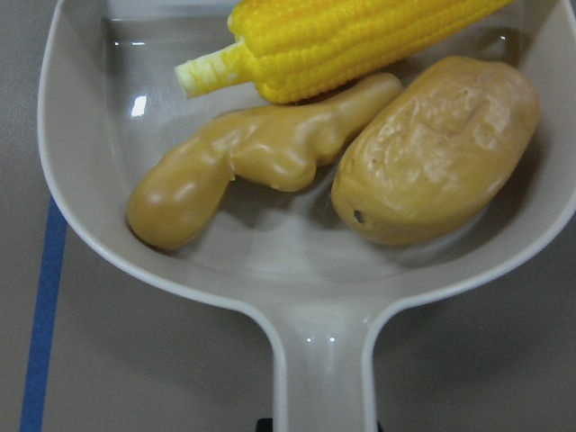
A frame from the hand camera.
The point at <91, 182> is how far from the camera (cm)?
17.1
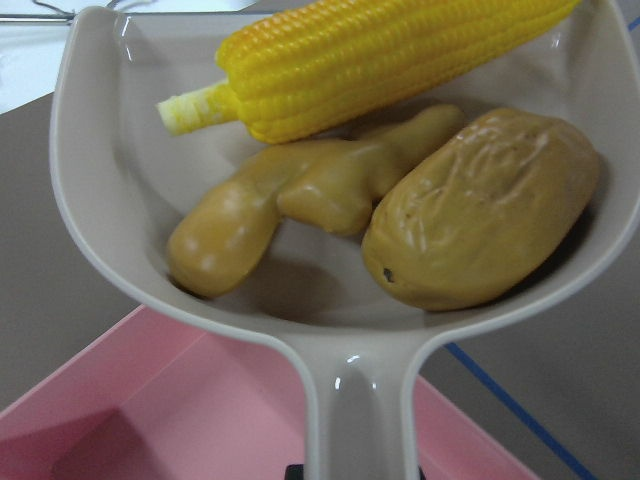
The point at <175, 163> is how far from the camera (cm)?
19.8
